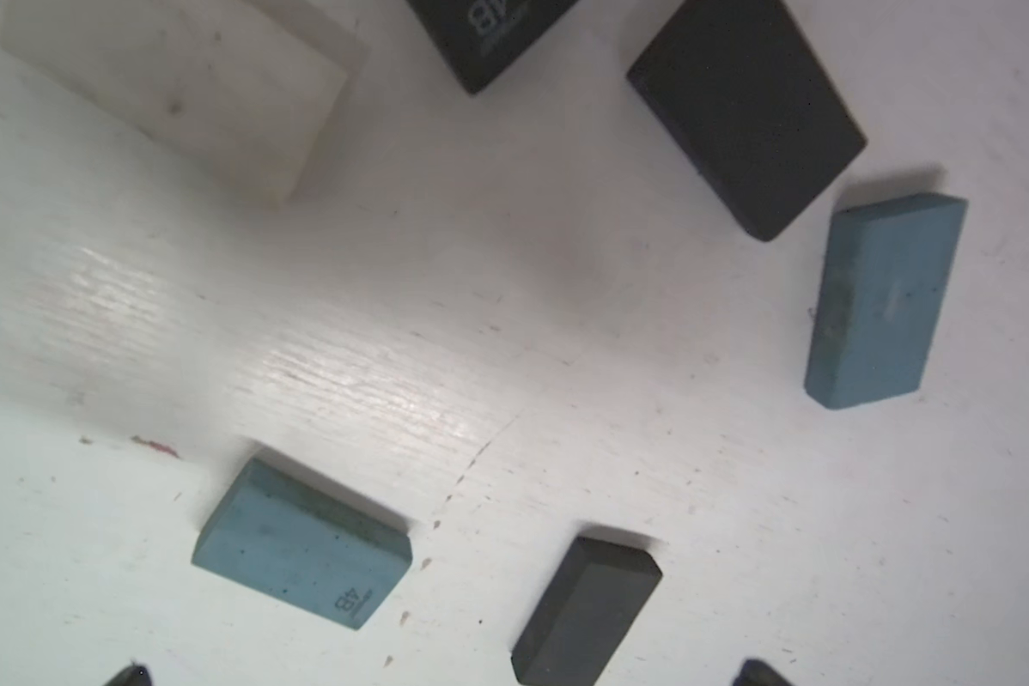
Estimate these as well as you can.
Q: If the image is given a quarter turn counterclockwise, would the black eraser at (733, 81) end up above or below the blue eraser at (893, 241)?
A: Below.
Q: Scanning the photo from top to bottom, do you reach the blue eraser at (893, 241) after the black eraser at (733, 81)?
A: Yes.
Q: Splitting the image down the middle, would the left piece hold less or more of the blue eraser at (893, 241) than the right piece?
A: Less.
